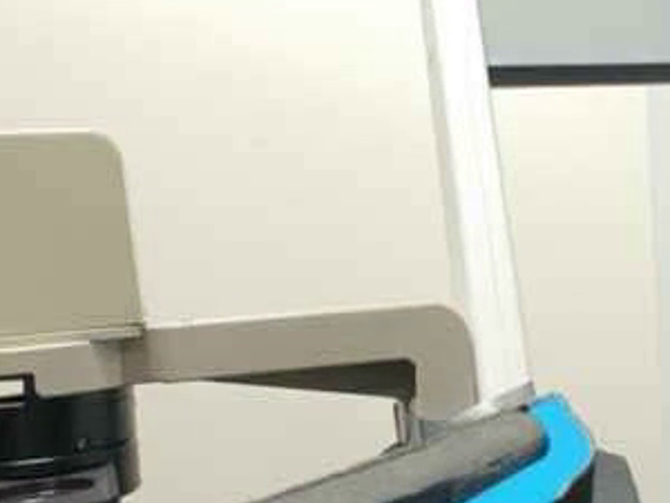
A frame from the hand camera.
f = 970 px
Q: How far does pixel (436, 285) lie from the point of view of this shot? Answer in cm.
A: 110.0 cm.
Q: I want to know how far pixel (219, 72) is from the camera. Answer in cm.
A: Maybe 108.8 cm.
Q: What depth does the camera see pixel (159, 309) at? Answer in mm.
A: Estimated at 1064 mm.
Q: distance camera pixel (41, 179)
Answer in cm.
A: That's 33.8 cm.
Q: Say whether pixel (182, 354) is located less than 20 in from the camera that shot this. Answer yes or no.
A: yes
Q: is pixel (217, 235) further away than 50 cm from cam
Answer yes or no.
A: yes
